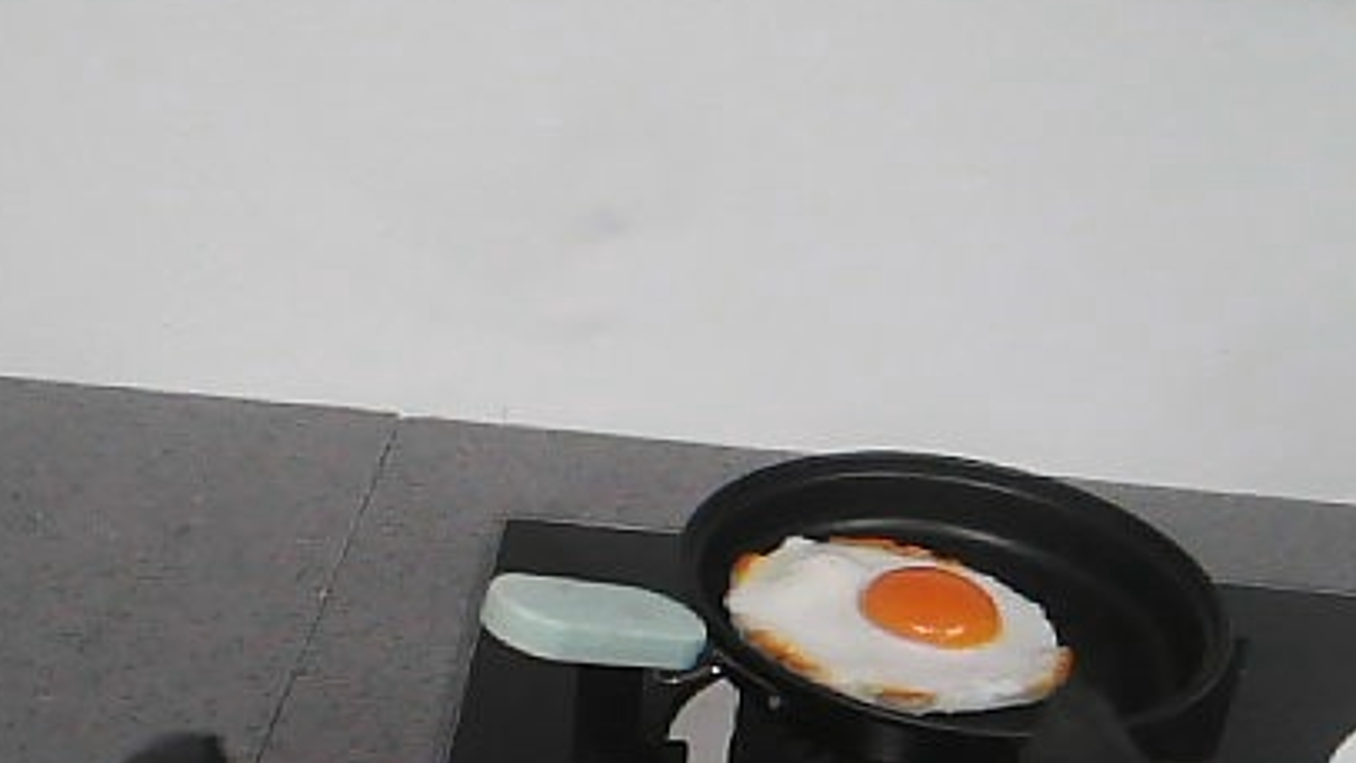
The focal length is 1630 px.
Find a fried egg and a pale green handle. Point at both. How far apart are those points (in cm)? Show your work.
Fried egg: at (894, 628), depth ≈ 49.3 cm
Pale green handle: at (571, 621), depth ≈ 40.4 cm
Gap in the image plane ≈ 9.3 cm
Depth gap = 49.3 - 40.4 = 8.9 cm
Distance = √(gap in the image plane² + depth gap²) = √(9.3² + 8.9²) = 12.9 cm
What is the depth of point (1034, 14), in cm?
68.8
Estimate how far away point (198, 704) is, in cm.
55.7
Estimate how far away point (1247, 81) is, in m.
0.70
